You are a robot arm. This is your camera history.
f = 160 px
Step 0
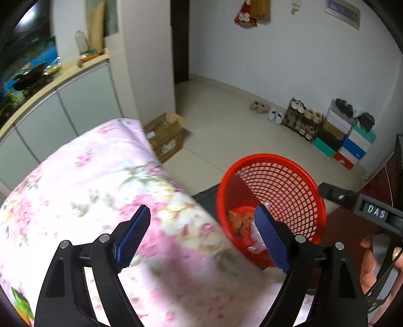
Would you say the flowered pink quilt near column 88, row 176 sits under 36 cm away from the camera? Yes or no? yes
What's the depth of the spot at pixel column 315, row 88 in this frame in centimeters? 113.2 cm
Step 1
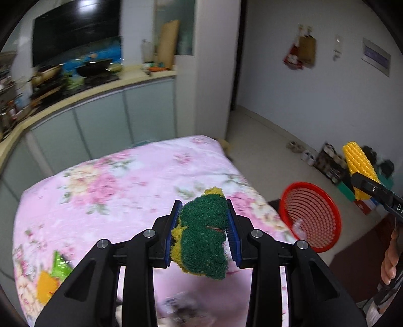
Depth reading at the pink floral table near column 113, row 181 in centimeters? 31.1 cm
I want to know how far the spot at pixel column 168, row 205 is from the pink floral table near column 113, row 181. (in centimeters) 14.6 cm
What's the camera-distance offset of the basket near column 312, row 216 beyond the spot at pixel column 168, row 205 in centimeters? 9.3 cm
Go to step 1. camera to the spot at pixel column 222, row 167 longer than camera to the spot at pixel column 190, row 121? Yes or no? no
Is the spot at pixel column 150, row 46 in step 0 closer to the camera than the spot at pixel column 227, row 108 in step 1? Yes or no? yes
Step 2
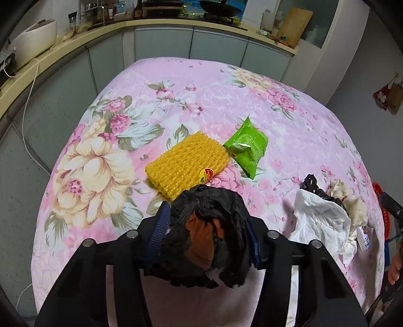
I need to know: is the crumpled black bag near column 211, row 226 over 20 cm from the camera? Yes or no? no
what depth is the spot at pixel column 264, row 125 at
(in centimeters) 22.2 cm
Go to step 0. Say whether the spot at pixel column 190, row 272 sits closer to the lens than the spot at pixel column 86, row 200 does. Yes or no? yes
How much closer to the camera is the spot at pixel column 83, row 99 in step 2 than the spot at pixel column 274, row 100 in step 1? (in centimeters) 137.0 cm
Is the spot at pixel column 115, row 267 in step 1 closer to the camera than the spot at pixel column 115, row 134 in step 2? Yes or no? yes
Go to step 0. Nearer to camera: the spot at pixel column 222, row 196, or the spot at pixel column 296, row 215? the spot at pixel column 222, row 196
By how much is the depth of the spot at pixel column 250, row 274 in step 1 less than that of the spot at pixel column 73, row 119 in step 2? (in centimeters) 19.4 cm
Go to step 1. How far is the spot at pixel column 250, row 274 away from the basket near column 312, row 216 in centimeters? 32.8 cm
